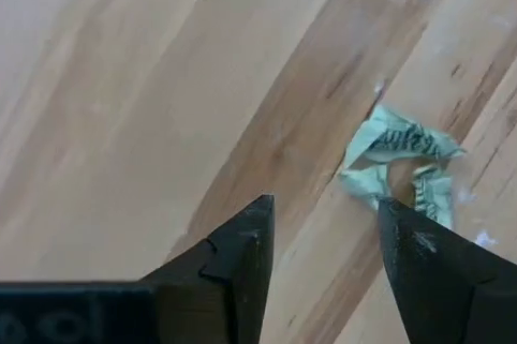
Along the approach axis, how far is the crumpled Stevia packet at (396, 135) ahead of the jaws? Something like 1.6 in.
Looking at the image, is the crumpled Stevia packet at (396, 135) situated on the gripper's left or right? Pretty sure it's right.
